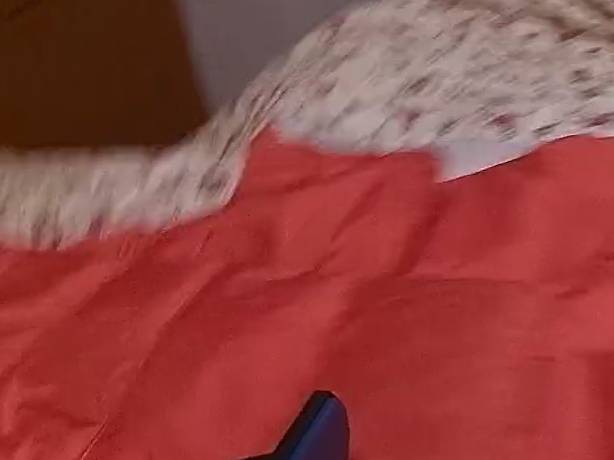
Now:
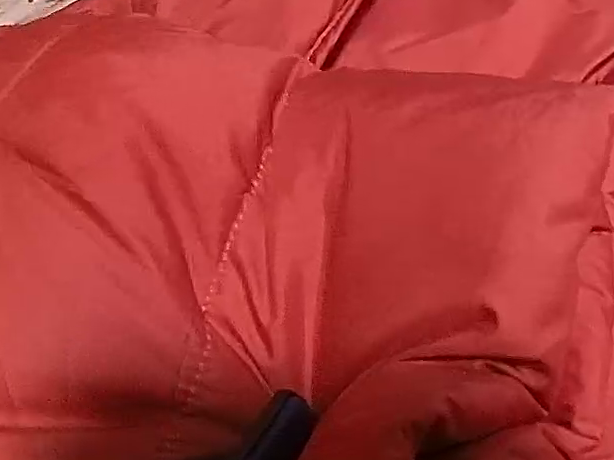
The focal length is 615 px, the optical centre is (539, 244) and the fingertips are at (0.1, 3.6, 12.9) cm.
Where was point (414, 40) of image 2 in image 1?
[453, 251]
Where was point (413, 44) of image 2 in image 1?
[452, 254]
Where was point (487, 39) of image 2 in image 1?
[502, 251]
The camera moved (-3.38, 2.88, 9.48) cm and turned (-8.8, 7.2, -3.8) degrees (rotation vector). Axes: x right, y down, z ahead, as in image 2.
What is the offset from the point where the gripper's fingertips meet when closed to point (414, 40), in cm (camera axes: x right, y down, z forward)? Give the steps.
Match in image 1: (453, 251)
Lens distortion: too large to triangulate
Depth ≈ 16.1 cm
Right of the camera ≈ -3.4 cm
Down from the camera ≈ -5.6 cm
Offset = (right, down, depth) - fingertips = (-3.4, -5.6, 16.1) - (0.1, 3.6, 12.9) = (-3.5, -9.2, 3.2) cm
Between the fingers? no
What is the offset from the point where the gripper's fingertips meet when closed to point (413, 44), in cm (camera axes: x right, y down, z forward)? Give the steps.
Match in image 1: (452, 254)
Lens distortion: too large to triangulate
Depth ≈ 16.0 cm
Right of the camera ≈ -3.5 cm
Down from the camera ≈ -5.5 cm
Offset = (right, down, depth) - fingertips = (-3.5, -5.5, 16.0) - (0.1, 3.6, 12.9) = (-3.6, -9.1, 3.1) cm
Between the fingers? no
